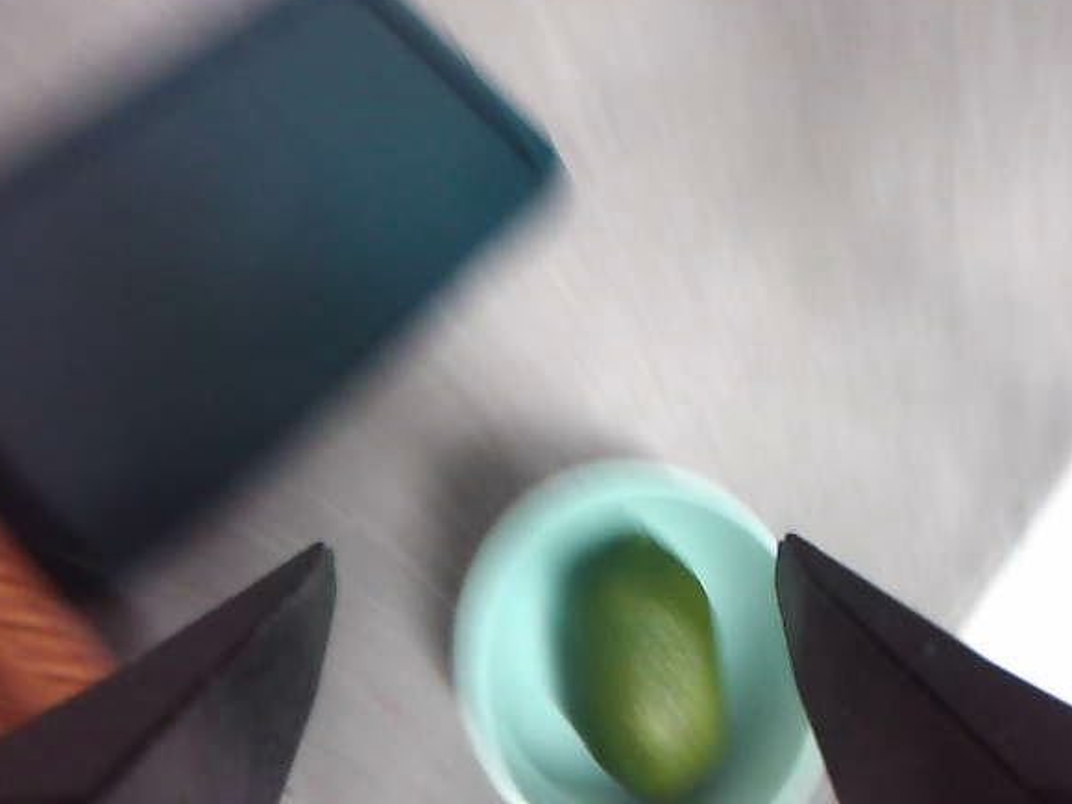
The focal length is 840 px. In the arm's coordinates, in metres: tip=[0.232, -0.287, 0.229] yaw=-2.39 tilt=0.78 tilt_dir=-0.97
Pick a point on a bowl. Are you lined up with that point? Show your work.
Bowl: at (531, 749)
Where the gripper would land if lowered vertically: (483, 662)
Offset right in the picture: about 0.018 m
Offset up in the picture: about -0.029 m
Picture right, in the arm's axes = (cos(yaw), sin(yaw)) = (cos(-2.39), sin(-2.39)) = (-0.731, -0.683)
Picture up, in the arm's axes = (-sin(yaw), cos(yaw)) = (0.683, -0.731)
Move = offset right * picture right + offset up * picture up = 0.018 * (-0.731, -0.683) + (-0.029) * (0.683, -0.731) = (-0.033, 0.009) m
Goal = tip + move = (0.232, -0.287) + (-0.033, 0.009) = (0.199, -0.278) m
Distance to move = sqrt((-0.033)^2 + 0.009^2) = 0.034 m
Lined up (within 0.02 m)? 0.034 >= 0.02, so no
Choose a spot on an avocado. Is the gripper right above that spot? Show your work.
Avocado: at (645, 710)
Where the gripper would land if lowered vertically: (483, 662)
Offset right in the picture: about 0.052 m
Offset up in the picture: about -0.018 m
Picture right, in the arm's axes = (cos(yaw), sin(yaw)) = (cos(-2.39), sin(-2.39)) = (-0.731, -0.683)
Picture up, in the arm's axes = (-sin(yaw), cos(yaw)) = (0.683, -0.731)
Move = offset right * picture right + offset up * picture up = 0.052 * (-0.731, -0.683) + (-0.018) * (0.683, -0.731) = (-0.050, -0.022) m
Goal = tip + move = (0.232, -0.287) + (-0.050, -0.022) = (0.182, -0.309) m
Distance to move = sqrt((-0.050)^2 + (-0.022)^2) = 0.055 m
Lined up (within 0.02 m)? 0.055 >= 0.02, so no
